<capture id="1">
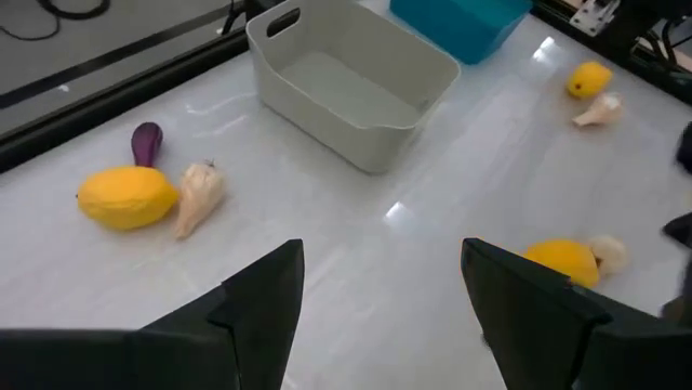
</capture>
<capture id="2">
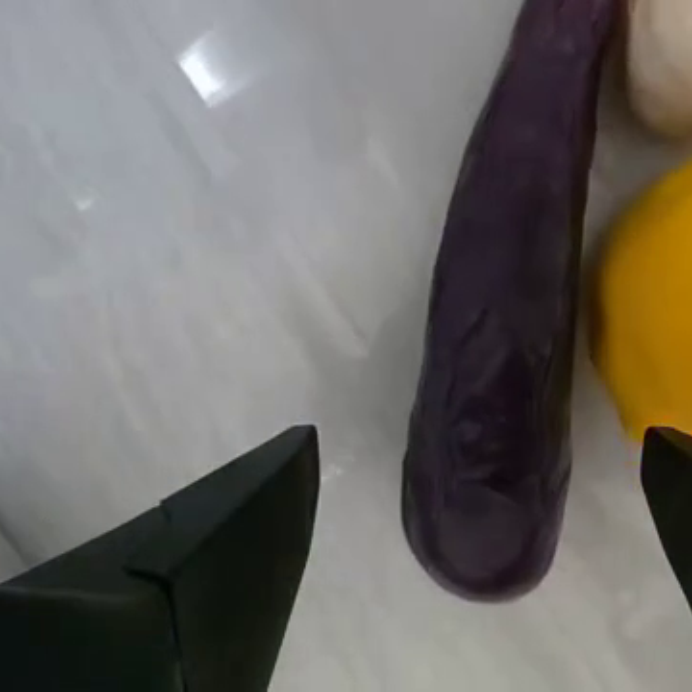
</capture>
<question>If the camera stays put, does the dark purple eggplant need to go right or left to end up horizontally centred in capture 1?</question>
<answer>Right</answer>
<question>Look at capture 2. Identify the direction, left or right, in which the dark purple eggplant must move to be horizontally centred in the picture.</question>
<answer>Left</answer>
